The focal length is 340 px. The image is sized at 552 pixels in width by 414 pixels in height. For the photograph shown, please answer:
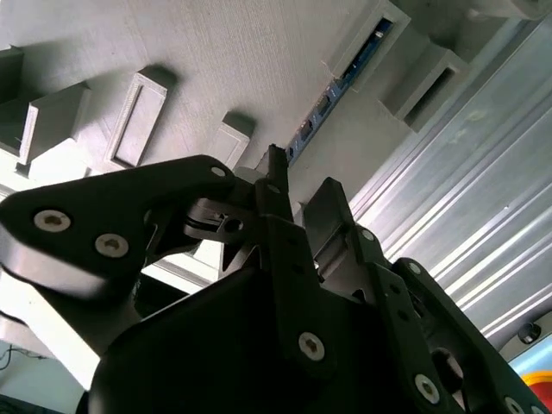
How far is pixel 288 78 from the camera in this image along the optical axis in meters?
0.17

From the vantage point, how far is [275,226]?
97mm

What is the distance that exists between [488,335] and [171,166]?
29.5 centimetres

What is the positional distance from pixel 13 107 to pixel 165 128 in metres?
0.08

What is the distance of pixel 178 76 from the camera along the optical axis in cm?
17.4

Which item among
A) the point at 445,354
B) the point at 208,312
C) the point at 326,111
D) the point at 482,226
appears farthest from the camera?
the point at 482,226

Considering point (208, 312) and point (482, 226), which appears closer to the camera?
point (208, 312)

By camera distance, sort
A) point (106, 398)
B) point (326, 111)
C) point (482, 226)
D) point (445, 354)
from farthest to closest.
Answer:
1. point (482, 226)
2. point (326, 111)
3. point (445, 354)
4. point (106, 398)

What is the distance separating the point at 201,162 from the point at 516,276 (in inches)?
9.73

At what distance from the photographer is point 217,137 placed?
0.18 m

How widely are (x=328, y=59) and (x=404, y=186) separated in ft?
0.30

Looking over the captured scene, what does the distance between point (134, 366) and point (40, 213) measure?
38 millimetres

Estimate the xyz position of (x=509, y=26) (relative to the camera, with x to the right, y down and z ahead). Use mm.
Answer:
(112, -85, 162)

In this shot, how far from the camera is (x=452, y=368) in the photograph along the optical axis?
9.5 centimetres

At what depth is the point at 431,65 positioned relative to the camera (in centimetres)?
14.8

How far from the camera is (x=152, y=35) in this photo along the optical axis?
164 millimetres

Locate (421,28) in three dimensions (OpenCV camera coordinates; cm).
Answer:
(6.9, -8.3, 15.9)

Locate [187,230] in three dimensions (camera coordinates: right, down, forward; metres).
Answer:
(-0.027, 0.008, 0.107)

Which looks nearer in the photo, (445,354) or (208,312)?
(208,312)

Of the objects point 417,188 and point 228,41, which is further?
point 417,188

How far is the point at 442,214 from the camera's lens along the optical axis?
220 millimetres

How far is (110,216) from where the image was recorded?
0.08 meters

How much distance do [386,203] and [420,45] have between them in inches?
3.70
